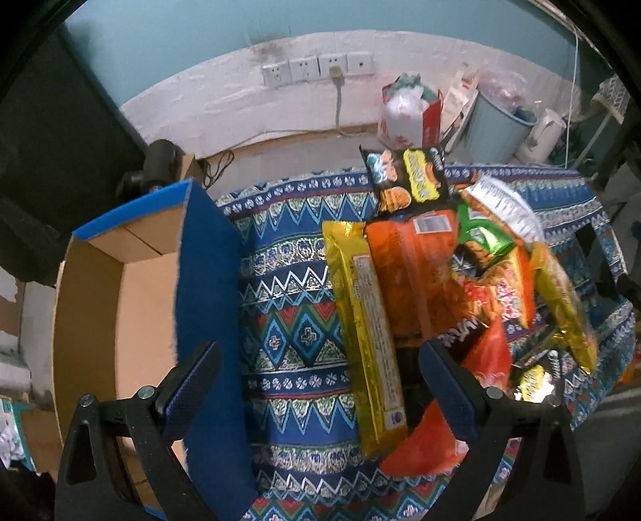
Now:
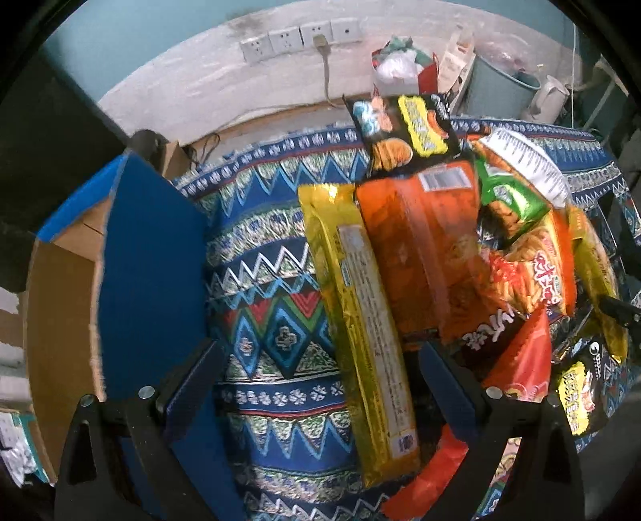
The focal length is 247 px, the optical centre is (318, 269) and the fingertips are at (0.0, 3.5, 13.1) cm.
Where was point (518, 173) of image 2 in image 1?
[495, 216]
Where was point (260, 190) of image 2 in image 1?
[290, 220]
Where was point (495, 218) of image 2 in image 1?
[471, 253]
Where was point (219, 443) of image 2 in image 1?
[241, 425]
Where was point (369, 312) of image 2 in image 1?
[372, 318]
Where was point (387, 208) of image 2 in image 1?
[389, 243]
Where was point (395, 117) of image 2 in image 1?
[400, 168]
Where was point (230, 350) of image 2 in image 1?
[259, 346]
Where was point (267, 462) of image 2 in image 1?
[284, 439]
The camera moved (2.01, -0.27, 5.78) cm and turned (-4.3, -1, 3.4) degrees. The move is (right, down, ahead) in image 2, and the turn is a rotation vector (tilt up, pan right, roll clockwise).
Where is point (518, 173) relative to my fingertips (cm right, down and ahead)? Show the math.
Same point in image 1: (495, 216)
Lens distortion: too large to triangulate
Depth ≈ 14.8 cm
Right of the camera ≈ 17.3 cm
Down from the camera ≈ -8.3 cm
Offset = (right, down, depth) − fingertips = (17.3, -8.3, 14.8) − (0.0, 3.5, 13.1) = (17.3, -11.8, 1.7) cm
If I closed now, would that point be between the fingertips? no
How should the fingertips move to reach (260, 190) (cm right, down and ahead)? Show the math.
Same point in image 1: (290, 220)
Lens distortion: too large to triangulate
Depth ≈ 19.5 cm
Right of the camera ≈ -4.9 cm
Down from the camera ≈ -6.7 cm
Offset = (right, down, depth) − fingertips = (-4.9, -6.7, 19.5) − (0.0, 3.5, 13.1) = (-4.9, -10.2, 6.4) cm
If I closed now, would that point be between the fingertips? no
